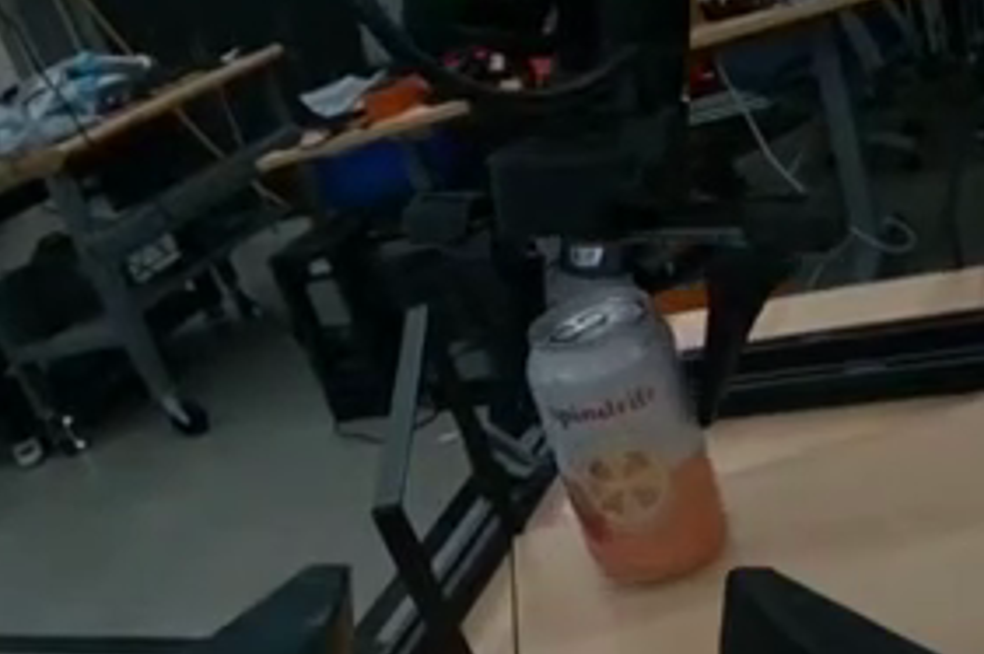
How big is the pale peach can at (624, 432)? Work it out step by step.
True size ≈ 13.0 cm
Endpoints: (582, 300), (670, 576)
Apparent size = √((670 − 582)² + (576 − 300)²) = 290 px
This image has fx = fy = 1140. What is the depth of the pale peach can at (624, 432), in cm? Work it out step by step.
Distance from the camera = focal length × true size / apparent size = 1140 × 13.0 / 290 = 51.1 cm
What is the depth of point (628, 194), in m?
0.410
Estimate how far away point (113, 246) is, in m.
3.676
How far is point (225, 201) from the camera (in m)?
4.029
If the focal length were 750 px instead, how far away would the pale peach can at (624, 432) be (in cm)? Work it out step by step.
Distance from the camera = focal length × true size / apparent size = 750 × 13.0 / 290 = 33.6 cm
